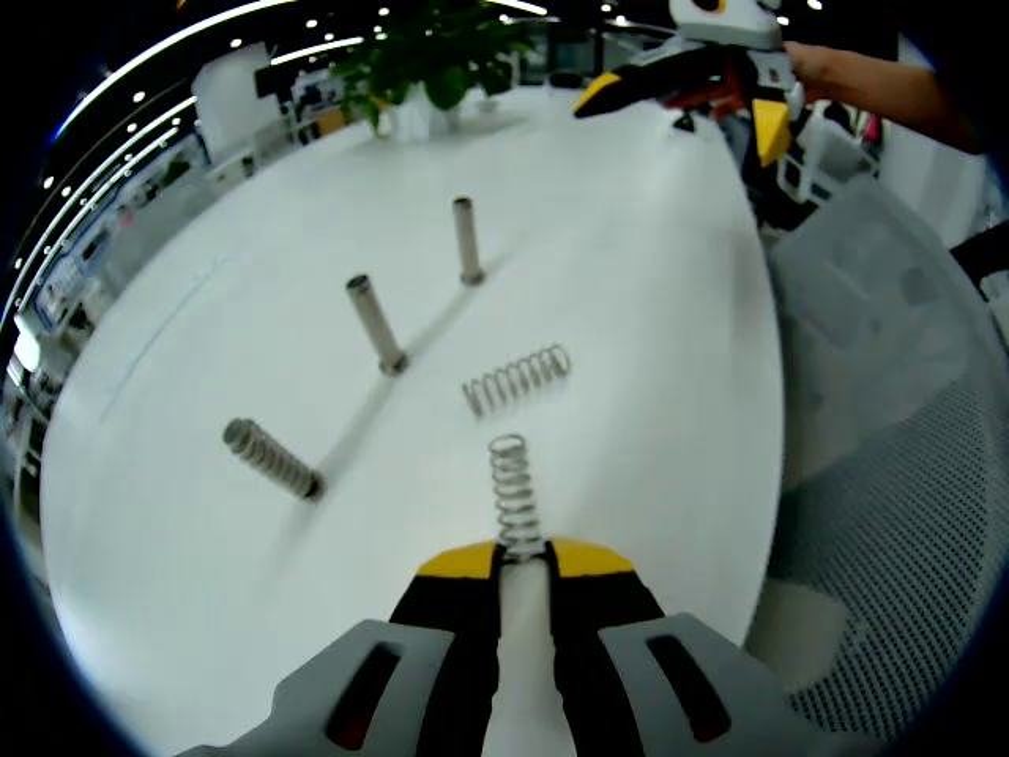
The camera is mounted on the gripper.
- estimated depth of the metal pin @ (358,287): 12.5 centimeters
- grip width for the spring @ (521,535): 1.6 centimeters
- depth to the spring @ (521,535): 12.1 centimeters
